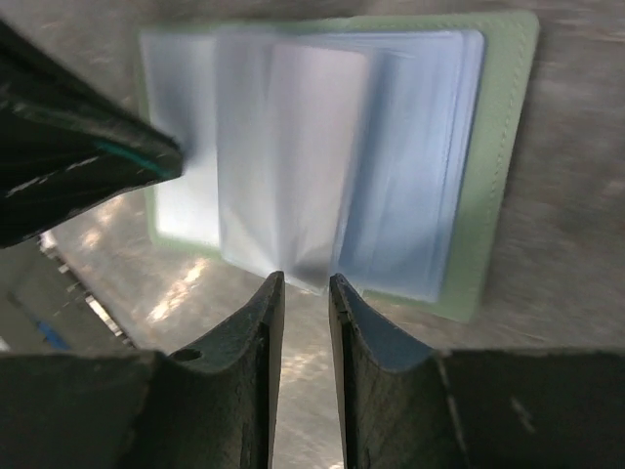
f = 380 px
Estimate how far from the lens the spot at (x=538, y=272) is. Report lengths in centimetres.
13.7
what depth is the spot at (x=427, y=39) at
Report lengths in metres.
0.127
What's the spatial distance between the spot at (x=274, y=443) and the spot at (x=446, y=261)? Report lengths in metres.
0.148
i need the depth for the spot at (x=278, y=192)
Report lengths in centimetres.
15.9
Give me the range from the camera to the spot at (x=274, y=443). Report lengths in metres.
0.217
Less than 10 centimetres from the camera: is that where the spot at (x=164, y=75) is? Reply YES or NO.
NO
